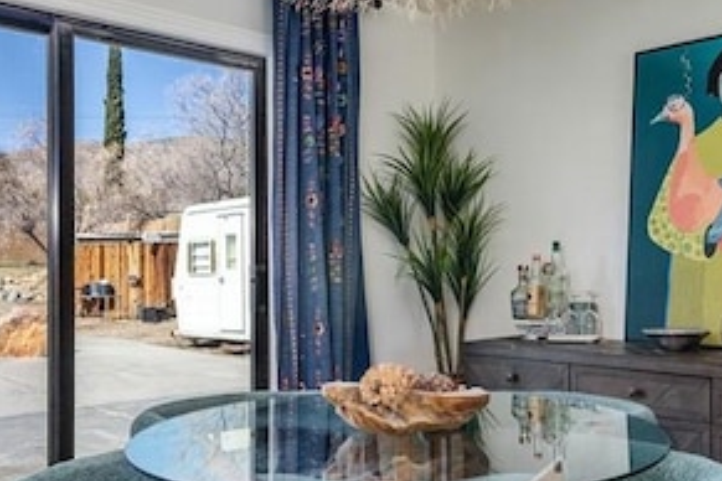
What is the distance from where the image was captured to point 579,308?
10.6ft

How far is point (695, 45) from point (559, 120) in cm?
70

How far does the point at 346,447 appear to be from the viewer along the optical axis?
171 centimetres

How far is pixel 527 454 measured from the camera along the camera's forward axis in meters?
1.66

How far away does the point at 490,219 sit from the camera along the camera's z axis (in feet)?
12.2

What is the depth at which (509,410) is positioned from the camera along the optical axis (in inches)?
83.4

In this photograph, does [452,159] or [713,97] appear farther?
[452,159]

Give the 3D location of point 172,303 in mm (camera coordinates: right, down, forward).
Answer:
(-756, 262, 3281)

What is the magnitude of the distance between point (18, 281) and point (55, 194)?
1.10ft

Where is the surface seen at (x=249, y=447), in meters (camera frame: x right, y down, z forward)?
(-0.24, 0.46, 1.76)

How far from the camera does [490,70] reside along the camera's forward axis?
379 centimetres

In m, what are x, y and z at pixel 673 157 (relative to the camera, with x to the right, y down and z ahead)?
(1.22, -0.32, 2.97)

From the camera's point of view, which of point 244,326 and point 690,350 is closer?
point 690,350

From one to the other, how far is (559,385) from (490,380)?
0.36m

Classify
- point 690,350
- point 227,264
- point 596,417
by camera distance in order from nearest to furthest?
point 596,417 < point 690,350 < point 227,264

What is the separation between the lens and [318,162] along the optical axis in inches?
139

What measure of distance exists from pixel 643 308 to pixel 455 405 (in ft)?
5.18

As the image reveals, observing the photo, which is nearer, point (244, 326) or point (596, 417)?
point (596, 417)

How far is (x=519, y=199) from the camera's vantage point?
11.9 feet

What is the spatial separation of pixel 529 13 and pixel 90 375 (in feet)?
8.02

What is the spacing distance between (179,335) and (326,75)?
4.28ft

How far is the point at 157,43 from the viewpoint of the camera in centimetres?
324

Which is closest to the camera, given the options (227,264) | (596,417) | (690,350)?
(596,417)
